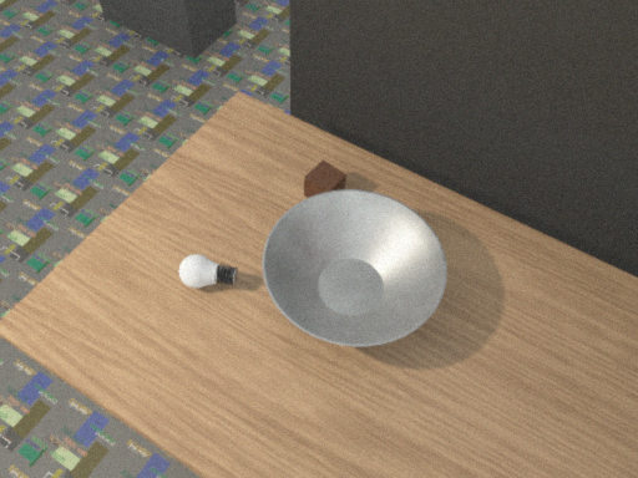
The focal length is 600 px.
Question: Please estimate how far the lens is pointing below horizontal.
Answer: 56°.

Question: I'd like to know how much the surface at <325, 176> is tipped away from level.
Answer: 0°.

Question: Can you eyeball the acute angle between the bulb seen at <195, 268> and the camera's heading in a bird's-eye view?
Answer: 85°.

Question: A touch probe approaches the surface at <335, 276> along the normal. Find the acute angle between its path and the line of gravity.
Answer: 0°.

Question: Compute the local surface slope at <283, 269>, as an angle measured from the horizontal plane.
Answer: 42°.

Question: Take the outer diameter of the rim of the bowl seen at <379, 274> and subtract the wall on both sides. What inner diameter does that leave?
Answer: 23.2 cm.

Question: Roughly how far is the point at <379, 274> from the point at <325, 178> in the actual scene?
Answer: 16.2 cm.

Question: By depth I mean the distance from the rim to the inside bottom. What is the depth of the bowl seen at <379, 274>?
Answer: 6.4 cm.

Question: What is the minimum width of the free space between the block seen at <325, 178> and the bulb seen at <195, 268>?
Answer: 16.9 cm.

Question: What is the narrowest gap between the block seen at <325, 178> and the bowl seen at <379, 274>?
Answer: 2.6 cm.

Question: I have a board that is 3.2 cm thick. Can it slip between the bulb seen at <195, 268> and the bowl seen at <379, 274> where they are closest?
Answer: Yes.

